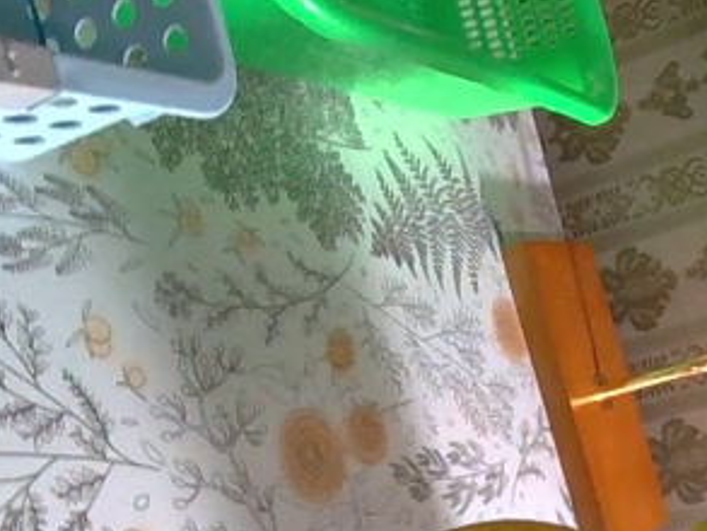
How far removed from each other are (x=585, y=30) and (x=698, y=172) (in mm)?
193

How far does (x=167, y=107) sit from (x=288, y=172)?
7.18 inches

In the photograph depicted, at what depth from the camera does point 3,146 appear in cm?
29.7

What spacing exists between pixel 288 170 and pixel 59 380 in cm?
16.4

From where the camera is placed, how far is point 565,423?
573 mm

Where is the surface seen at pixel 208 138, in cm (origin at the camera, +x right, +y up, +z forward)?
(-5.7, 5.1, 39.9)

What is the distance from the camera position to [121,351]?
0.329m

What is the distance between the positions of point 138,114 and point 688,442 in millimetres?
547

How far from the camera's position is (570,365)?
1.926 feet

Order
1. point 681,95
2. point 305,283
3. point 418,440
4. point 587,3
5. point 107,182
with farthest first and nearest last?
point 681,95, point 587,3, point 418,440, point 305,283, point 107,182

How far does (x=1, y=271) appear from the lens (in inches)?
11.90

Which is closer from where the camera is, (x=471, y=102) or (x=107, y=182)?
(x=107, y=182)

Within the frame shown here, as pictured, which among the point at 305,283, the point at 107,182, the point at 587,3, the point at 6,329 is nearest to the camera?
the point at 6,329

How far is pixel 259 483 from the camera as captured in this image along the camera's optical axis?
0.359 metres

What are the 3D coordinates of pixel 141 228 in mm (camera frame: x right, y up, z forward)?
(-74, 13, 354)

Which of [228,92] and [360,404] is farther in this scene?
[360,404]

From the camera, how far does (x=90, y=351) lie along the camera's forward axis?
31.9 centimetres

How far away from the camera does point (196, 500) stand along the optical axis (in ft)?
1.094

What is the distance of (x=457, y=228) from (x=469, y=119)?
0.312ft

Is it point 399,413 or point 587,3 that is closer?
point 399,413

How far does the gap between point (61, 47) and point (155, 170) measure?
68mm

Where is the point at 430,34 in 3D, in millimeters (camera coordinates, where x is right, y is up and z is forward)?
(30, 88, 363)

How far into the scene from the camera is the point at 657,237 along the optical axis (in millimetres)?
720
